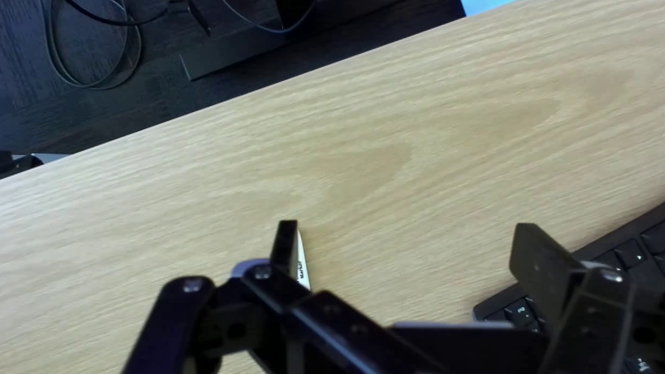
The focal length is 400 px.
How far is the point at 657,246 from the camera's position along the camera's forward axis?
313 mm

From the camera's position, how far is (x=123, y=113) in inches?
42.37

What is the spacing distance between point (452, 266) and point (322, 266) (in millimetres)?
110

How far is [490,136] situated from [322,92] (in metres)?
0.143

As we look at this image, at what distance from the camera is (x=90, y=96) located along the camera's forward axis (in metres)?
1.073

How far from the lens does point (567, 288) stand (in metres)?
0.124

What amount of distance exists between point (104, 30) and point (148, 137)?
948 mm

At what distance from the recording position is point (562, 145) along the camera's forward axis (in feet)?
1.070

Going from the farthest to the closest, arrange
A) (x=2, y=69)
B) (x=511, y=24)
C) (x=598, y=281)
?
(x=2, y=69) > (x=511, y=24) > (x=598, y=281)

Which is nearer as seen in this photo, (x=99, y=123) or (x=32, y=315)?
(x=32, y=315)

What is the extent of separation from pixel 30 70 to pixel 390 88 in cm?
116.4

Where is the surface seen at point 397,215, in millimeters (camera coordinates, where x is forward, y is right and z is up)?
(330, 55, -23)

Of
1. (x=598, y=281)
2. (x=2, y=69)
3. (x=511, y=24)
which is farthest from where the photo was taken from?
(x=2, y=69)

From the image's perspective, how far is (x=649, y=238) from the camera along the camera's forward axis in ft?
1.031

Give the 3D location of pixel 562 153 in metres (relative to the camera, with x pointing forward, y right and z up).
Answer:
(0.327, 0.191, 0.028)

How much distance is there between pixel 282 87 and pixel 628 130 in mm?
287

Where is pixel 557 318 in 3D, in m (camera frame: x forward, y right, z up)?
(0.130, 0.075, -0.043)

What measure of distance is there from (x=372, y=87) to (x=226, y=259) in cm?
18.6

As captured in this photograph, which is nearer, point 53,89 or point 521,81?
point 521,81

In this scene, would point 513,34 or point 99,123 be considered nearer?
point 513,34

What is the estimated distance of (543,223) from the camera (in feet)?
1.087

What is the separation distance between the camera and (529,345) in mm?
90

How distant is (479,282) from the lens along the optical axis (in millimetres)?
335
